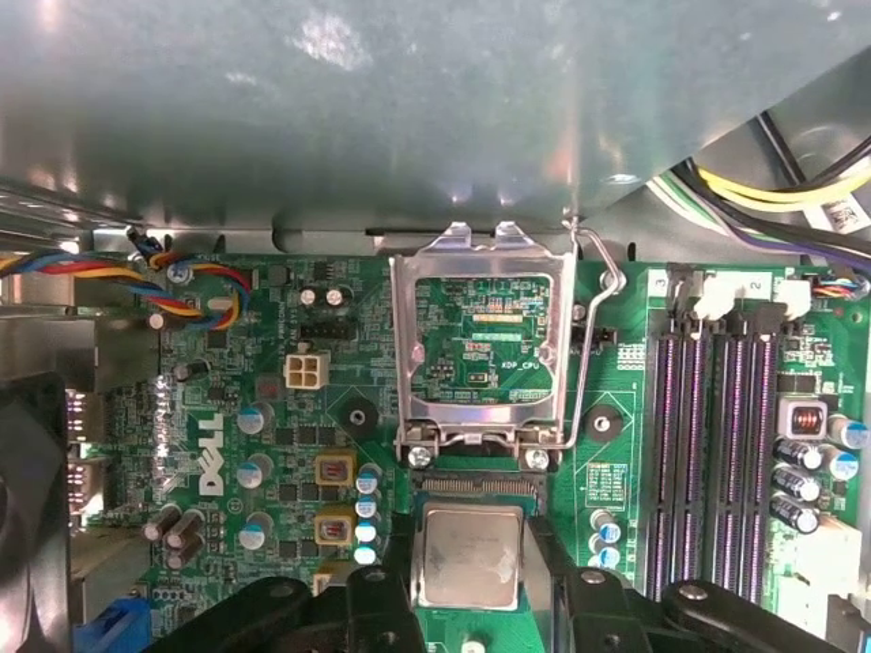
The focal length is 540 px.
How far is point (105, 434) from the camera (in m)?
0.167
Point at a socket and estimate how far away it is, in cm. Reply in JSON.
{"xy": [477, 487], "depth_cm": 16.3}
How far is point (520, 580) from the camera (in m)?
0.160
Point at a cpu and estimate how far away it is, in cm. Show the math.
Position in the image: (467, 558)
Opposite edges: (469, 609), (472, 505)
Size in pixels = sqrt((472 - 469)**2 + (609 - 505)**2) = 104 px
True size ~ 3.2 cm
Distance from the camera = focal length * true size / size in pixels = 540 * 3.2 / 104 = 16.6 cm
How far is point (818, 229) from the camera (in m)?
0.154
